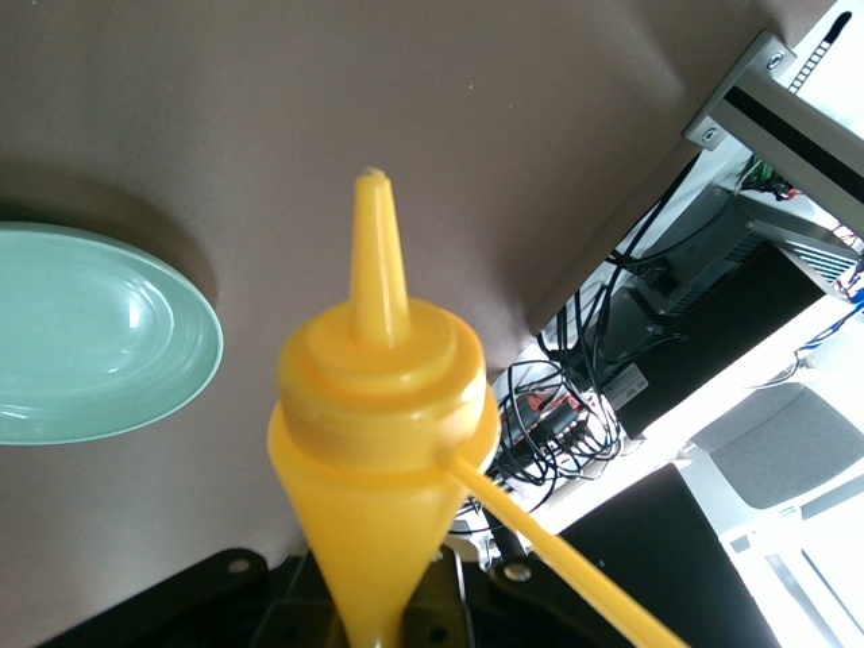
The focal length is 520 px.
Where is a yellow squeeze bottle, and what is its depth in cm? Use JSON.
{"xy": [385, 425], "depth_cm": 8.5}
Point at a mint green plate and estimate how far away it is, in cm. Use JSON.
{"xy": [112, 340], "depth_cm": 35.5}
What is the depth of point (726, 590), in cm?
68.3
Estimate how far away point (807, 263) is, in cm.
49.6
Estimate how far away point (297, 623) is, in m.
0.089
